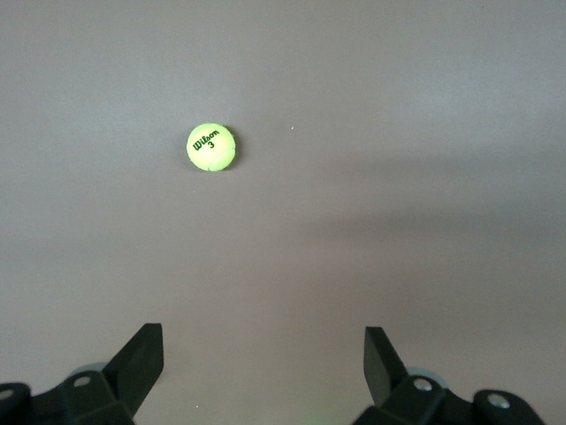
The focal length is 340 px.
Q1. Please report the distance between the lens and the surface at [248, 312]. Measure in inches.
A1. Depth: 23.3 inches.

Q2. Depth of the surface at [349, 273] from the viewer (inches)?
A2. 22.8 inches from the camera.

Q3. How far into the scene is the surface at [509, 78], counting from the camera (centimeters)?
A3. Around 51.5 centimeters.

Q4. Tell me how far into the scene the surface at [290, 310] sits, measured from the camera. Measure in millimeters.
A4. Depth: 593 millimeters.

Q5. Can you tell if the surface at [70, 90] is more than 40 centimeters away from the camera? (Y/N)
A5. Y

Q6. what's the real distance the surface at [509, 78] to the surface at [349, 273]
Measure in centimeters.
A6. It's about 38.9 centimeters.

